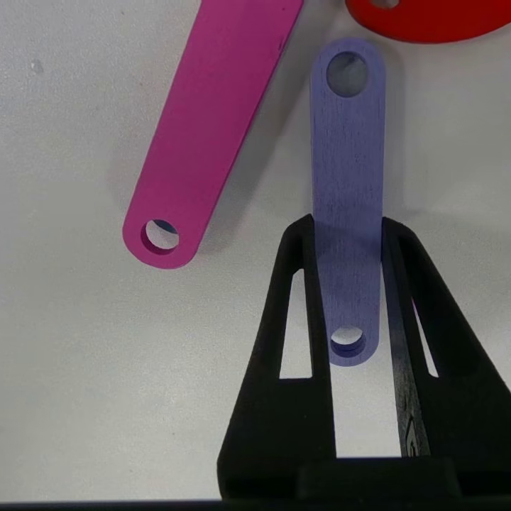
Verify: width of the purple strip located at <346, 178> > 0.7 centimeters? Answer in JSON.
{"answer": true}
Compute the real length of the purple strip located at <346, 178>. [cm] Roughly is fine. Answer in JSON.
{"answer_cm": 8}
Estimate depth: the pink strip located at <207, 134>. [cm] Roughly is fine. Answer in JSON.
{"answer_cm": 11}
